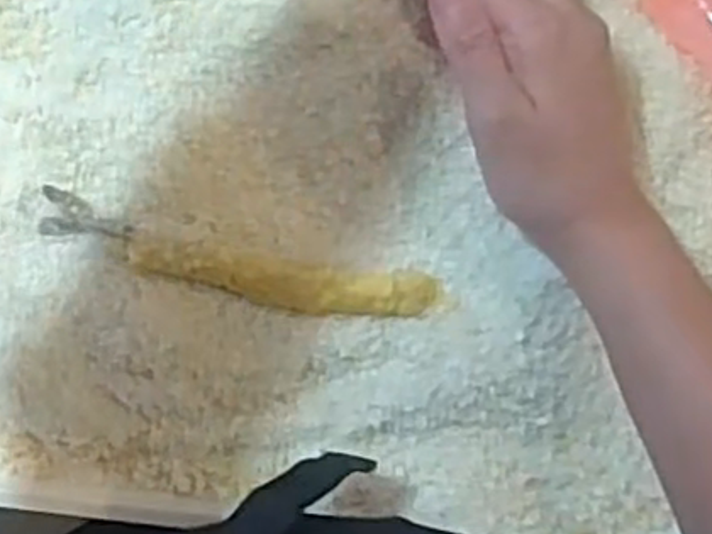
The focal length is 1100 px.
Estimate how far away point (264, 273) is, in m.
0.453
